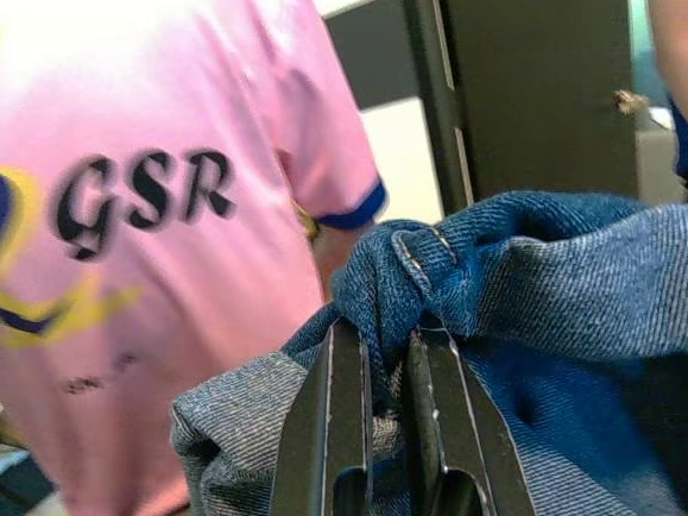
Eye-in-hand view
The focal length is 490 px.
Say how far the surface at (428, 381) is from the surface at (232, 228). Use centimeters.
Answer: 31.5 cm
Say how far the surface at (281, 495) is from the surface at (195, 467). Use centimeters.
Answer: 5.7 cm
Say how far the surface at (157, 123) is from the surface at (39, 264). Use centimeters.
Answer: 12.8 cm
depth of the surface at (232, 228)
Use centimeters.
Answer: 37.6 cm
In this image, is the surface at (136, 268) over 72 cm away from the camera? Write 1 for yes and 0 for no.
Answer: 0
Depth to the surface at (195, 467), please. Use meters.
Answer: 0.114 m
